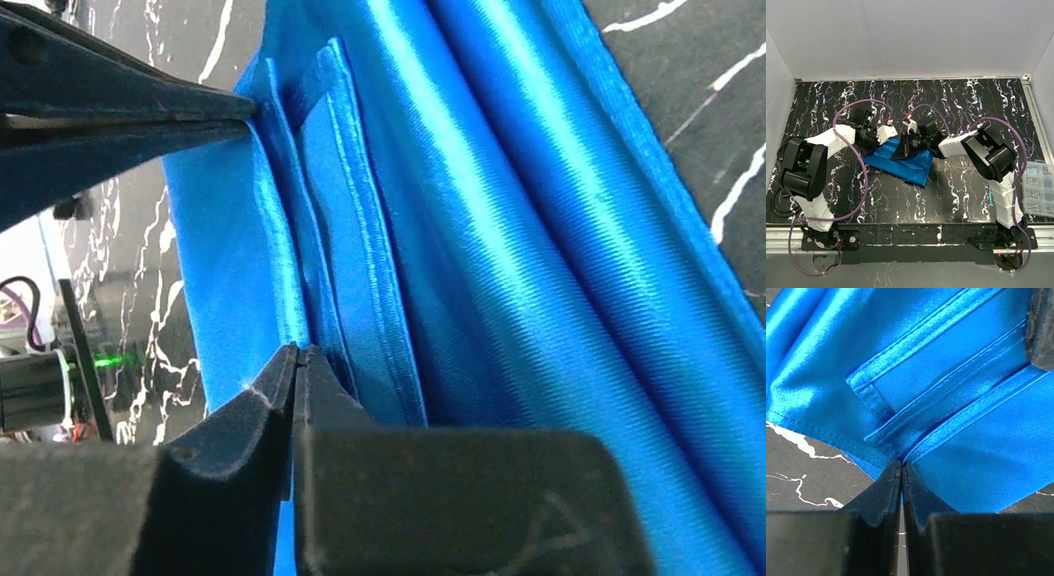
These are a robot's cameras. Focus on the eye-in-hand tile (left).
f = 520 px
* **sideways alignment to the napkin at 486,217:** right: 4 centimeters
